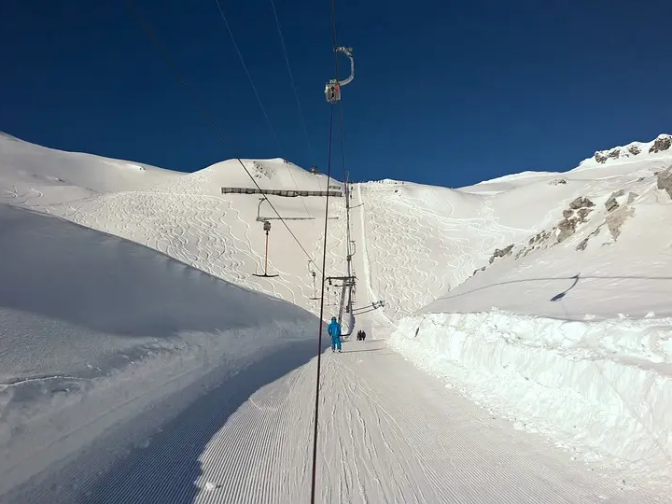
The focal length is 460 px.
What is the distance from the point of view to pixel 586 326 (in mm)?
8283

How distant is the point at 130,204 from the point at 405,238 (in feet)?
115

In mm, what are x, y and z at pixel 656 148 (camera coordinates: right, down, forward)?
(53590, -17346, 82636)

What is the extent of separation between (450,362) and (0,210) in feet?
37.2

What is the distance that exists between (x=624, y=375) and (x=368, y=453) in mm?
3338

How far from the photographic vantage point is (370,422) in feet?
23.5

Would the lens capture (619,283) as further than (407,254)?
No

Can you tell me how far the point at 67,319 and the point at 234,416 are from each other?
3.47 m

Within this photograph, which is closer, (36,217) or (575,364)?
(575,364)

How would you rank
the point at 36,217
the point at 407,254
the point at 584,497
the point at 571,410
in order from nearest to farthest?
1. the point at 584,497
2. the point at 571,410
3. the point at 36,217
4. the point at 407,254

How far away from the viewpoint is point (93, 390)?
611 cm

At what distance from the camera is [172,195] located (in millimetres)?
64311

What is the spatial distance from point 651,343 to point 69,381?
764 centimetres

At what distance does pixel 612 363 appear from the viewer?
6449 millimetres

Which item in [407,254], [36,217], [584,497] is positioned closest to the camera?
[584,497]

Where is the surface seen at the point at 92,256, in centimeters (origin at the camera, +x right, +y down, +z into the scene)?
(-590, 10, 1084)

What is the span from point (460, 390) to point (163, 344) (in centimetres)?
606

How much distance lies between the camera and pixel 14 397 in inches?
185

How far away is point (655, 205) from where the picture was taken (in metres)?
14.8

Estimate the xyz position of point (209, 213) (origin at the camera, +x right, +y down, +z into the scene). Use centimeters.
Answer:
(-1577, -480, 5660)

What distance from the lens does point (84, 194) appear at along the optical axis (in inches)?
3011

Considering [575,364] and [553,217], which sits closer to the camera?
[575,364]

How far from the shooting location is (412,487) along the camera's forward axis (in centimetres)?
481
